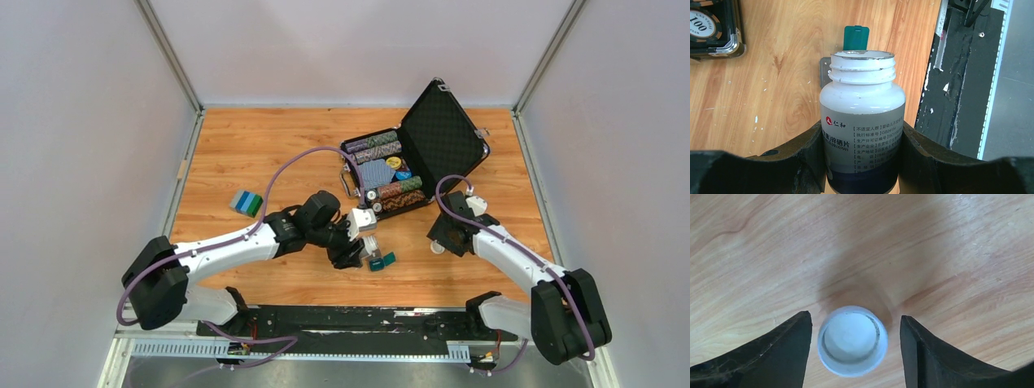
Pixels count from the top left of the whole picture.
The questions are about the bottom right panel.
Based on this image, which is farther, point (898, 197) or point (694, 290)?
point (694, 290)

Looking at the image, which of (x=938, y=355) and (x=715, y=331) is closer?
(x=938, y=355)

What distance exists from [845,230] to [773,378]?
8.3 centimetres

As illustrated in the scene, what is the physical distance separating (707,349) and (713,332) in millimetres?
18

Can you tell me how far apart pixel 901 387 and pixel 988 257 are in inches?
3.98

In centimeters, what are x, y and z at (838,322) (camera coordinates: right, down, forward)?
(-1.3, 1.7, 14.6)

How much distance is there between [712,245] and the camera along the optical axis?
16.0 cm

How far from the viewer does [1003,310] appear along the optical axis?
0.481ft

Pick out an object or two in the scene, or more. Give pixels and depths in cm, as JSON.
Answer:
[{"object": "white cap", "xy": [853, 341], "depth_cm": 14.9}]

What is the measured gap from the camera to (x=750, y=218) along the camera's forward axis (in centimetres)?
14.9

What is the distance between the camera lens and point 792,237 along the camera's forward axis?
150 mm

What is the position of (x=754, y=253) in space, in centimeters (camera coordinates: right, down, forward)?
(-6.3, -2.2, 15.8)

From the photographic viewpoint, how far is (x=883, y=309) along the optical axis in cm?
15.8

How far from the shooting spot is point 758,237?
153mm

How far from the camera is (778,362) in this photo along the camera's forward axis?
0.315 ft

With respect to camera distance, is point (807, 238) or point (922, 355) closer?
point (922, 355)

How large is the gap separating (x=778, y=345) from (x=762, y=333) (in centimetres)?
9.1

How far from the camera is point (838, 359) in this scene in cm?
14.8
